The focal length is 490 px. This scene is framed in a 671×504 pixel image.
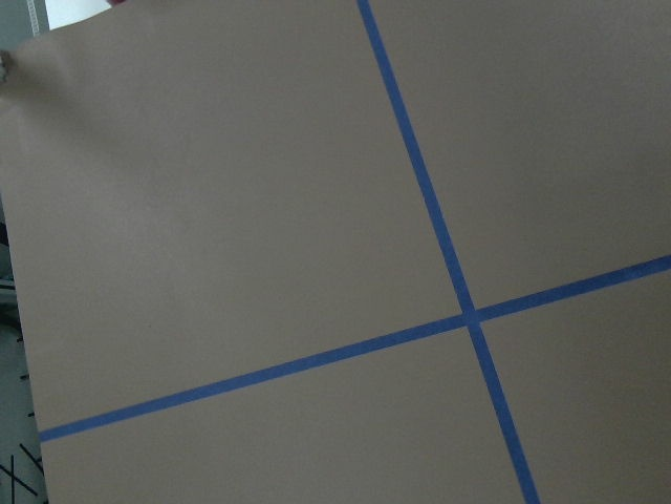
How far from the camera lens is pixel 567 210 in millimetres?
373

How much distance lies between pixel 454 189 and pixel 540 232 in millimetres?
73

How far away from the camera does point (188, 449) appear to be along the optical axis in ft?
1.330

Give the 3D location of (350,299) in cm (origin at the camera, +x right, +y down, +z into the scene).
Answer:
(1.2, 3.6, 39.7)

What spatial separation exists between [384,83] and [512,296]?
0.207m

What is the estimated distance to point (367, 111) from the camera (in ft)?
1.374

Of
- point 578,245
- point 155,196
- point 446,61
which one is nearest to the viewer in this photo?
point 578,245

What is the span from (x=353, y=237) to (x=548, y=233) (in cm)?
15.1

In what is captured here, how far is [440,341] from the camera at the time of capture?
377mm

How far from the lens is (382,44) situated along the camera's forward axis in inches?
16.76

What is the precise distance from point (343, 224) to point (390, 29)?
177mm

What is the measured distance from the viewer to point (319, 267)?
40.7cm

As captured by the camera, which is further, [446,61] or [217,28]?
[217,28]

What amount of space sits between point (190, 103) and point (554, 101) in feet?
1.044

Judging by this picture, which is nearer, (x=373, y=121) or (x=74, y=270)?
(x=373, y=121)

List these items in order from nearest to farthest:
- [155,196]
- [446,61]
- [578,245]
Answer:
1. [578,245]
2. [446,61]
3. [155,196]

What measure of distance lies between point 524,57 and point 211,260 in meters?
0.313

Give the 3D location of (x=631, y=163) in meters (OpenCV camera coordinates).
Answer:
(0.224, -0.069, 0.369)

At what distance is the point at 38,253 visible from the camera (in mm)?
466

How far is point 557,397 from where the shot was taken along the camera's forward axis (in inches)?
13.97

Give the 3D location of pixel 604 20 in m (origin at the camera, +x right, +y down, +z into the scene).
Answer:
(0.215, -0.188, 0.389)

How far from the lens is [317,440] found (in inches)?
15.17

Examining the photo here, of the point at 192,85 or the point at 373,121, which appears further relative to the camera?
the point at 192,85
